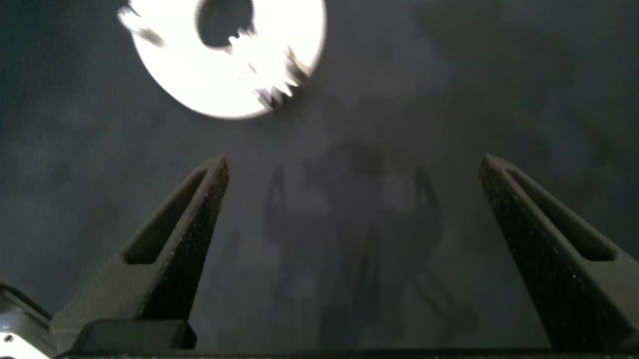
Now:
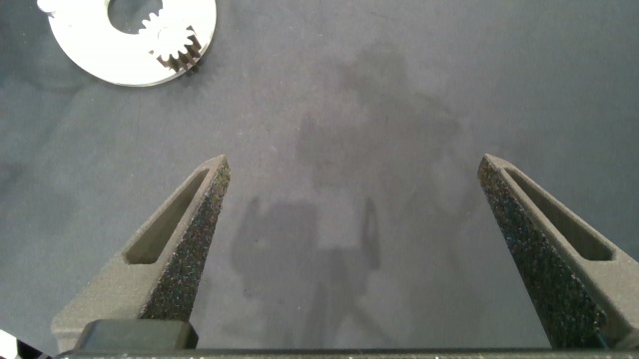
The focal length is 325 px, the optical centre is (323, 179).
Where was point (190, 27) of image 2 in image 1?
[292, 52]
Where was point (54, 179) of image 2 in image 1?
[138, 214]
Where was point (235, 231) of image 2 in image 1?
[321, 297]
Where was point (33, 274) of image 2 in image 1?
hidden
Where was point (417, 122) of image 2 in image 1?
[573, 193]
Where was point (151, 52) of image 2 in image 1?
[244, 83]
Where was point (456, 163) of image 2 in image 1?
hidden
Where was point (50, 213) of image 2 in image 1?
hidden
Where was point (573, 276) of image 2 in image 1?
on the gripper
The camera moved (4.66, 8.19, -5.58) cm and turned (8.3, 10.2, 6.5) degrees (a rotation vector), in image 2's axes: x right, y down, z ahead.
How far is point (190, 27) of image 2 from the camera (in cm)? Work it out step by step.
In image 1: (292, 52)
Lens distortion: small
Without the rotation = (292, 52) rotated by (-8.3, -10.2, -6.5) degrees = (223, 108)
Disparity in y = 108 - 27 = 81 px
Pixels from centre = 108 - 179 = -71 px
Depth = (focal length × move down - pixels from centre × move ahead) / disparity = (325 × 8.19 - (-71) × (-5.58)) / 81 = (2661.75 - 396.18) / 81 = 2265.57 / 81 = 28.0 cm
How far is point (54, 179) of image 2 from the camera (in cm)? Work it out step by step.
In image 1: (138, 214)
Lens distortion: small
Without the rotation = (138, 214) rotated by (-8.3, -10.2, -6.5) degrees = (53, 299)
Disparity in y = 299 - 179 = 120 px
Pixels from centre = 299 - 179 = 120 px
Depth = (focal length × move down - pixels from centre × move ahead) / disparity = (325 × 8.19 - 120 × (-5.58)) / 120 = (2661.75 - (-669.6)) / 120 = 3331.35 / 120 = 27.8 cm
